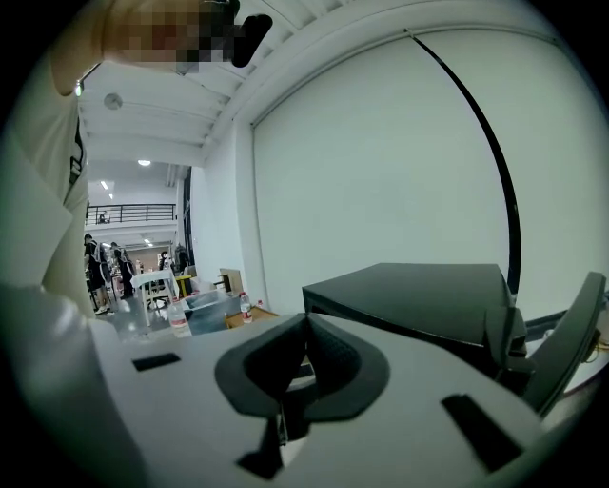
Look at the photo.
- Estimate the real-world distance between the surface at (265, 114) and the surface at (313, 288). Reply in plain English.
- As the crow flies, the surface at (265, 114) to the surface at (313, 288) is 1.805 m.
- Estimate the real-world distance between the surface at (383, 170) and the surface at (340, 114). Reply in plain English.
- As the crow flies, the surface at (383, 170) to the surface at (340, 114) is 0.523 m.
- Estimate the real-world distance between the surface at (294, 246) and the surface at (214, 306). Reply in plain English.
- As the crow flies, the surface at (294, 246) to the surface at (214, 306) is 0.821 m.
